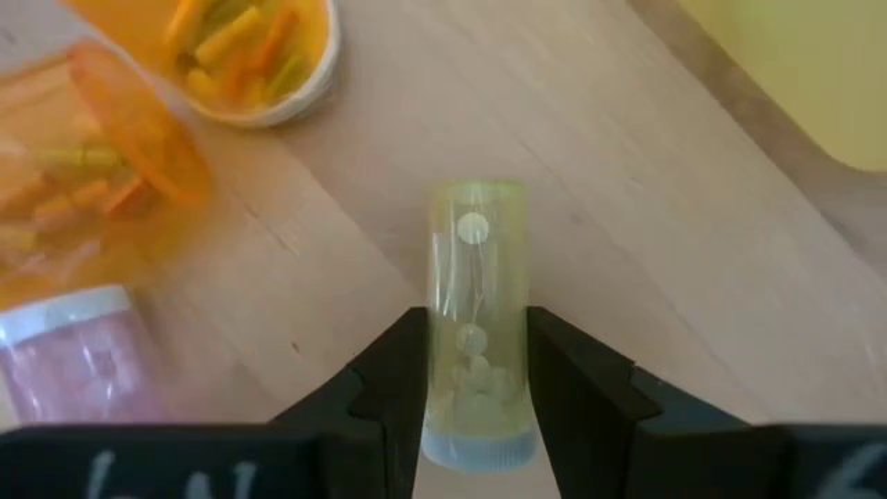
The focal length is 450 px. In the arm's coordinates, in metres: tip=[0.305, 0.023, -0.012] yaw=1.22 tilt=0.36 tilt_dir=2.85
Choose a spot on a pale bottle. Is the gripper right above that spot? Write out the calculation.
Pale bottle: pixel (474, 319)
Spot straight below the gripper: (485, 327)
Gap right in the picture ≈ -0.002 m
Gap up in the picture ≈ 0.003 m
Picture right, in the arm's axes = (cos(yaw), sin(yaw)) = (cos(1.22), sin(1.22)) = (0.344, 0.939)
Picture up, in the arm's axes = (-sin(yaw), cos(yaw)) = (-0.939, 0.344)
Move = gap right * picture right + gap up * picture up = -0.002 * (0.344, 0.939) + 0.003 * (-0.939, 0.344) = (-0.004, -0.001) m
Target = tip + move = (0.305, 0.023) + (-0.004, -0.001) = (0.301, 0.022) m
Distance to move = sqrt((-0.004)^2 + (-0.001)^2) = 0.004 m
Lined up (within 0.02 m)? 0.004 < 0.02, so yes
